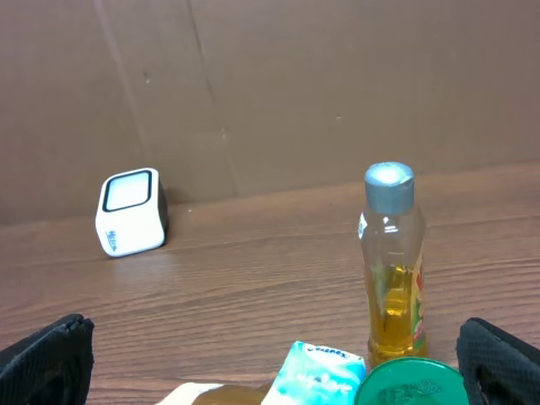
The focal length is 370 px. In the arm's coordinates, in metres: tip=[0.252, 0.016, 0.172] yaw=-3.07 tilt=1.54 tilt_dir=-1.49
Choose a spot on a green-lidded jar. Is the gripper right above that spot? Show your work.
Green-lidded jar: pixel (413, 380)
Going straight down, the gripper lands: below the image
Error right in the image ≈ 0.050 m
Error up in the image ≈ 0.060 m
Image right, in the arm's axes = (cos(yaw), sin(yaw)) = (cos(-3.07), sin(-3.07)) = (-0.997, -0.072)
Image up, in the arm's axes = (-sin(yaw), cos(yaw)) = (0.072, -0.997)
Move = error right · image right + error up · image up = 0.050 · (-0.997, -0.072) + 0.060 · (0.072, -0.997) = (-0.046, -0.063) m
New position = tip + move = (0.252, 0.016) + (-0.046, -0.063) = (0.206, -0.047) m
Length of the move = √((-0.046)² + (-0.063)²) = 0.078 m
Lined up (within 0.02 m)? 0.078 ≥ 0.02, so no
